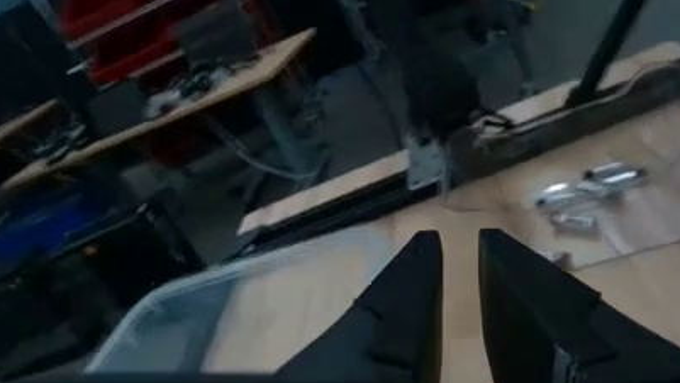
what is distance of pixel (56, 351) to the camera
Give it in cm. 264.7 centimetres
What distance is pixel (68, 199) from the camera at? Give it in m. 3.096 metres
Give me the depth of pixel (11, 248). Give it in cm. 299.5 centimetres
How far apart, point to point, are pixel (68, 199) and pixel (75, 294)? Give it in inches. 28.5 inches
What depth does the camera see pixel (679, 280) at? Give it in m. 0.434 metres
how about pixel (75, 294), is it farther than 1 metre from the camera yep
